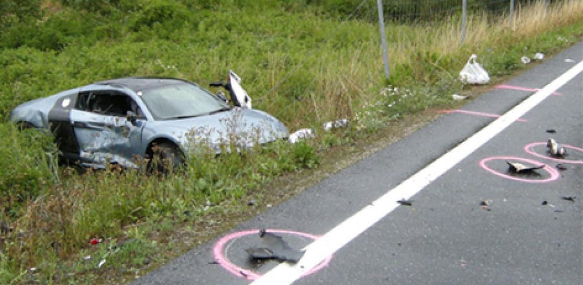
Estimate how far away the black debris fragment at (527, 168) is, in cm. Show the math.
Endpoints: (505, 162), (544, 166)
Physical size ~ 36.6 cm
Size in the image = sqrt((544 - 505)**2 + (166 - 162)**2) = 39 px
Focal length ~ 590 px
Distance from the camera = focal length * physical size / size in the image = 590 * 36.6 / 39 = 553.7 cm
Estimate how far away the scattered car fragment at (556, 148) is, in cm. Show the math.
Endpoints: (547, 141), (564, 155)
Physical size ~ 22.9 cm
Size in the image = sqrt((564 - 547)**2 + (155 - 141)**2) = 22 px
Distance from the camera = focal length * physical size / size in the image = 590 * 22.9 / 22 = 614.1 cm
